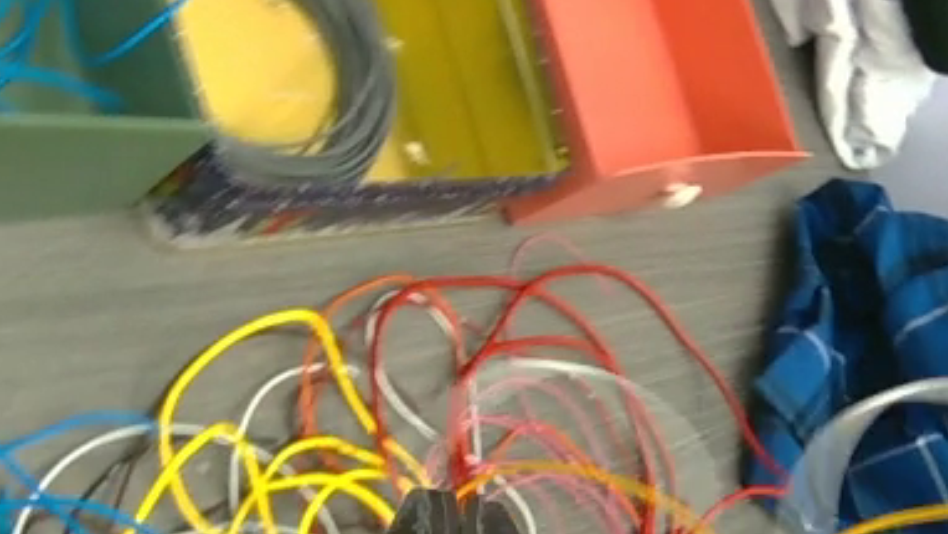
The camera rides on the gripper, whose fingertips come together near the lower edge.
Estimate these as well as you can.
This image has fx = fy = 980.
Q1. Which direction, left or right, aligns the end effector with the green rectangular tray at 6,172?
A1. Left, no doubt.

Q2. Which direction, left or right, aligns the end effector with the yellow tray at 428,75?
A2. Left, no doubt.

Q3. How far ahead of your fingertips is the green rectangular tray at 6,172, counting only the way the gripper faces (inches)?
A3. Estimated 5.2 inches.

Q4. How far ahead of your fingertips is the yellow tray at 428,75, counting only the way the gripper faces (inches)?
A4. 12.0 inches forward.

